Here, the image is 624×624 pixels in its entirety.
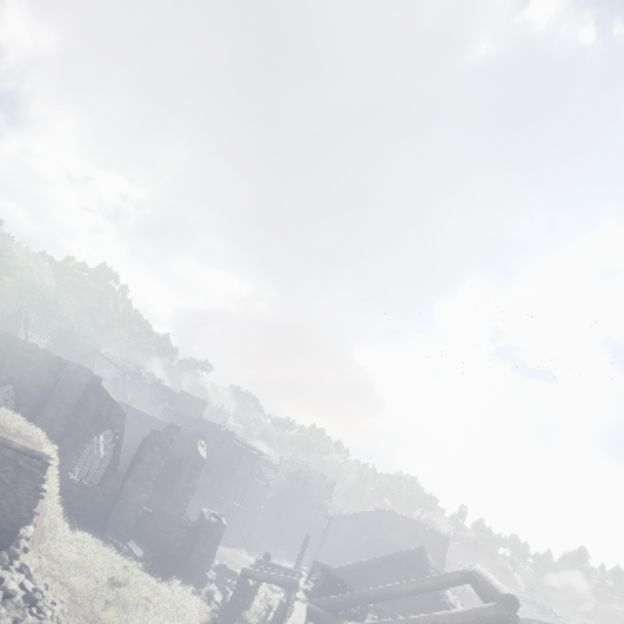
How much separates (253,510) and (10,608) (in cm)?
4551

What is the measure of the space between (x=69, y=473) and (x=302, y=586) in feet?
42.7

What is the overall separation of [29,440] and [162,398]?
53583mm

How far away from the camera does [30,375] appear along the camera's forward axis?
84.0 ft

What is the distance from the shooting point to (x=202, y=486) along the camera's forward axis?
1937 inches

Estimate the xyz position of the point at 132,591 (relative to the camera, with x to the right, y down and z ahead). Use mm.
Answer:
(-6844, 10485, 20011)

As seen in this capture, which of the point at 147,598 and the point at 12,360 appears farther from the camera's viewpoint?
the point at 12,360

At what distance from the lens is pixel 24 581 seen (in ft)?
48.1

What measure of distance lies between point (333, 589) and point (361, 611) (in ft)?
4.50

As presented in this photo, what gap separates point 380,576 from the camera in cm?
2628

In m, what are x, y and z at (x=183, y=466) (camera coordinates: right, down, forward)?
(-9.18, 10.85, 37.35)

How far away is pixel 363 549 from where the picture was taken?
2491 inches

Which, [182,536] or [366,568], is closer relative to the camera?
[366,568]

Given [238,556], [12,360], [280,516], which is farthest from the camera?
[280,516]

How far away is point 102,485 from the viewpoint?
87.3 ft

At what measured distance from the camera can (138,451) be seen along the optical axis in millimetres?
27774

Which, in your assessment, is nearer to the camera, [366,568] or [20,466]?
[20,466]

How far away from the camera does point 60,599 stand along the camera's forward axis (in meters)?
15.6

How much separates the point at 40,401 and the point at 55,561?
9.67 meters

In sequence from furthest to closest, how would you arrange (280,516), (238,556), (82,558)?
(280,516) → (238,556) → (82,558)

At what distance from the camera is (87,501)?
1030 inches

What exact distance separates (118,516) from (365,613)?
13.5 meters

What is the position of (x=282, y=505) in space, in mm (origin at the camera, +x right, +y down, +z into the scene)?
(-4182, 24578, 68997)
